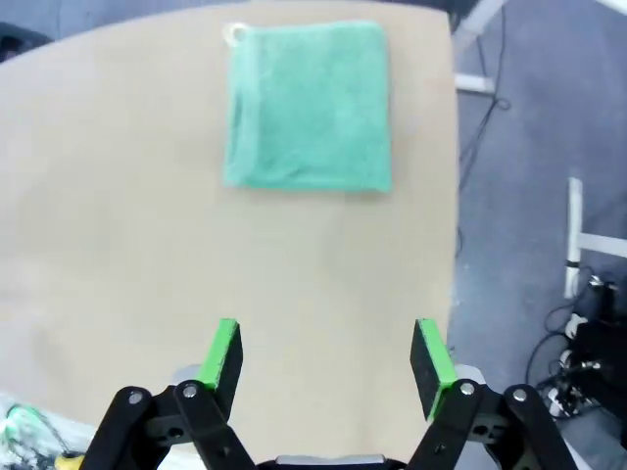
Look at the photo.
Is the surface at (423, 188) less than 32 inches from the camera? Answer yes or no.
Yes
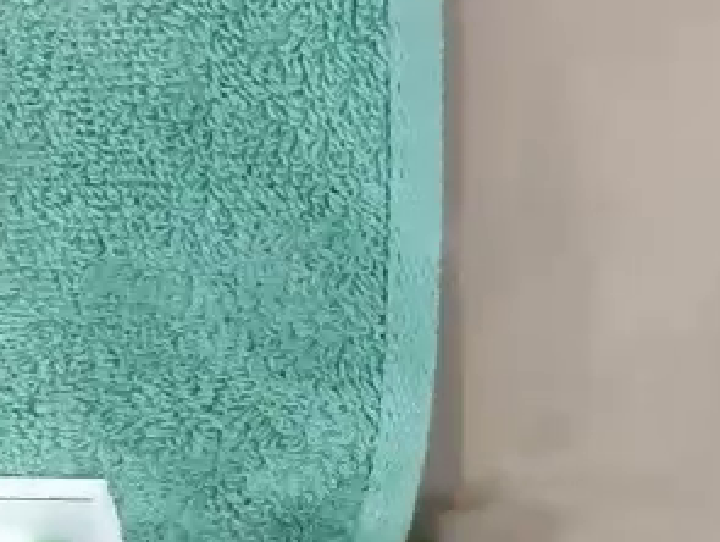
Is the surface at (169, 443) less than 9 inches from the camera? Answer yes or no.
Yes
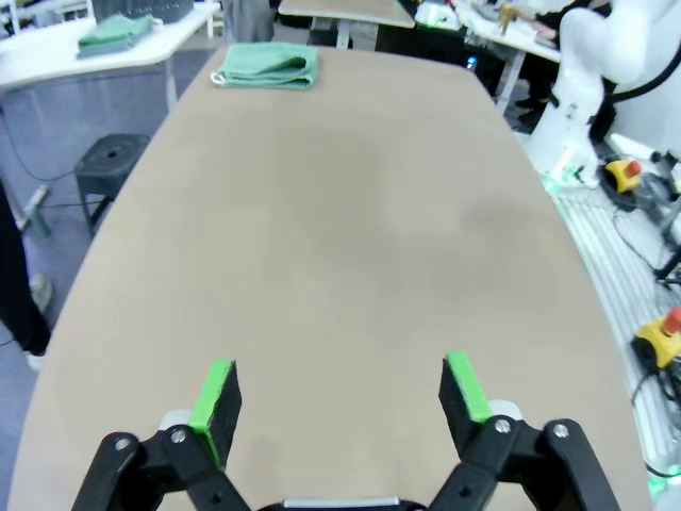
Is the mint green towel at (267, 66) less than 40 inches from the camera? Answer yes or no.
Yes
